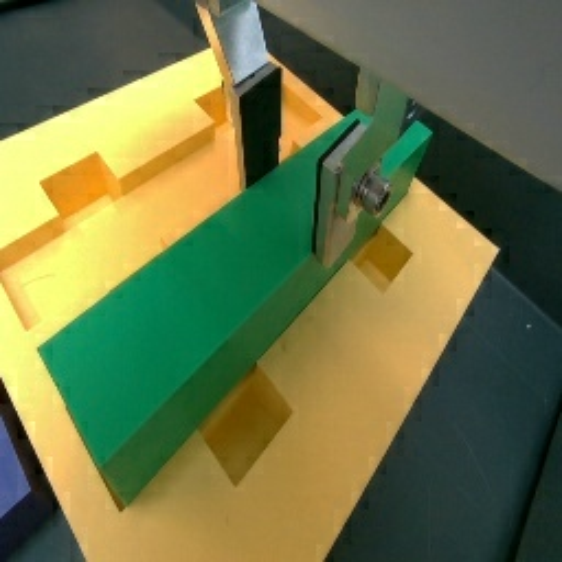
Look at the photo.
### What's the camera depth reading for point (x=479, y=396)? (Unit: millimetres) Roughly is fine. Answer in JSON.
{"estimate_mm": 221}

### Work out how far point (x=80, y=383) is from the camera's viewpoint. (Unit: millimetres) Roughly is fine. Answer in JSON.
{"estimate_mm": 101}

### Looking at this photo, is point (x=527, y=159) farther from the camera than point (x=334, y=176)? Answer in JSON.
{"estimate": false}

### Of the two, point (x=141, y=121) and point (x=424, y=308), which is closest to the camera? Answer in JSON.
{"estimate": "point (x=424, y=308)"}

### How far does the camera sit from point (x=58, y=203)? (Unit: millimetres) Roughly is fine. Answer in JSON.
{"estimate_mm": 196}

